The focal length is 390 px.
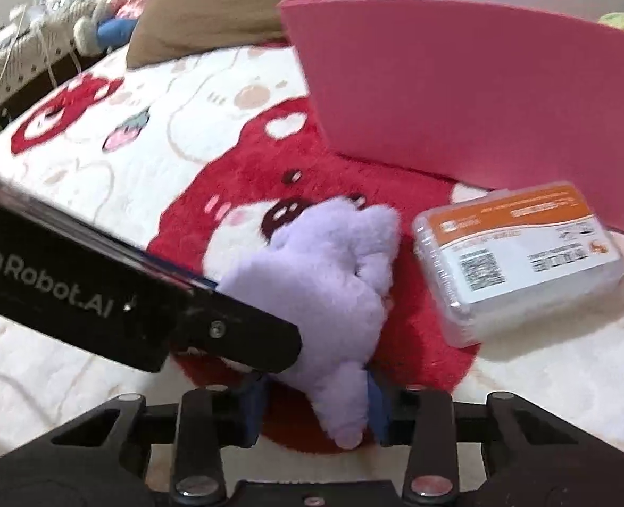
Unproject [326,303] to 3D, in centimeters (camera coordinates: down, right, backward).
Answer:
(1.7, 0.5, -13.4)

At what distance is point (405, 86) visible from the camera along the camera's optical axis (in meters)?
0.184

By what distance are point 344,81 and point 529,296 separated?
5.67 inches

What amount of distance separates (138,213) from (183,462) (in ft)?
0.825

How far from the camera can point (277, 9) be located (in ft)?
1.284

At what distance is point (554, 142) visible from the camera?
0.516 feet

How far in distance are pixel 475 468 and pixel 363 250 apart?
96mm

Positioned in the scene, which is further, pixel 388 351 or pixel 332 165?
pixel 332 165

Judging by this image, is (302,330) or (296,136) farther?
(296,136)

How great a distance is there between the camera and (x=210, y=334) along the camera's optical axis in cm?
9.3

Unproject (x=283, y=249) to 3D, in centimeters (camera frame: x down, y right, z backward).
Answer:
(-0.2, -1.2, -16.4)

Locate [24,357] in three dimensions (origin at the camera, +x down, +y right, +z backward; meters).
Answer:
(0.064, -0.188, -0.203)

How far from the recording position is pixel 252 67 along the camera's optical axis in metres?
0.399

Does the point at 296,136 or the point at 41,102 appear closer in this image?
the point at 296,136

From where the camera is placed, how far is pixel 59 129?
1.553 ft

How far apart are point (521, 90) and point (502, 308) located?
0.097 meters

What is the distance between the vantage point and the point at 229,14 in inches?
16.90

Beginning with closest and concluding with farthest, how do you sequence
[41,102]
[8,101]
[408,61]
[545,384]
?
1. [545,384]
2. [408,61]
3. [41,102]
4. [8,101]

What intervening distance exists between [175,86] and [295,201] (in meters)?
0.322

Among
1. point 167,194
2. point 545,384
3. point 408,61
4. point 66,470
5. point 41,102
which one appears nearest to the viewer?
point 66,470

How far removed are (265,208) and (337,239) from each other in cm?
8.9

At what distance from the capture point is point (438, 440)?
0.229 feet

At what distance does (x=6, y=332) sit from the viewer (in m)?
0.222
